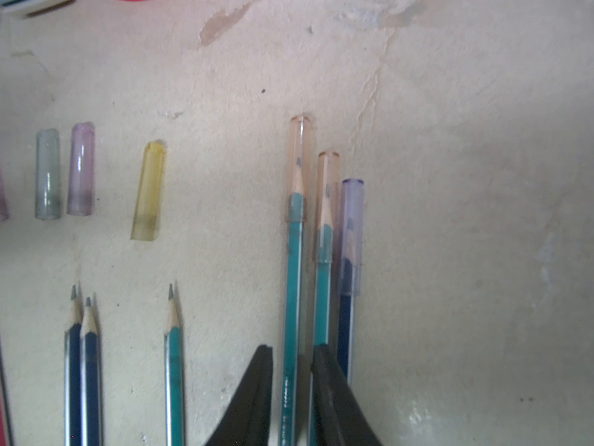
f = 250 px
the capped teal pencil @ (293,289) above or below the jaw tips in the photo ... above
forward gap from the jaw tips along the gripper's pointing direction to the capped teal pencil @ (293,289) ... 3 centimetres
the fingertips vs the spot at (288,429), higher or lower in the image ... higher
